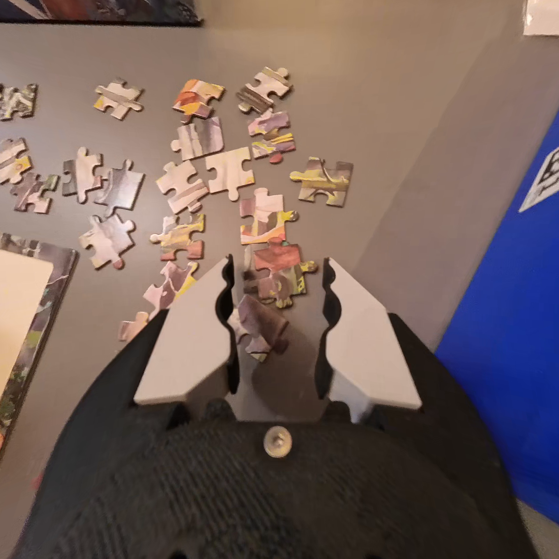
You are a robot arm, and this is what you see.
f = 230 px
(1) The point at (74, 353) is it farther from camera than the point at (311, 29)? Answer yes or no.
Solution: no
(2) Any idea how far the point at (108, 312) is from the point at (540, 0)? Report lengths in centimetres. Just the number.
Solution: 38.4
(3) Checking: how far is the point at (98, 395) from my camera right now? Report lengths in centimetres. Just the number.
Solution: 6.2
(4) depth from camera for the point at (209, 340)
Report lengths in centimetres. Just the number.
Solution: 7.8
(5) What's the z-distance of the point at (540, 0) from the camera? Report lengths in centimetres. Just the number.
Solution: 17.0
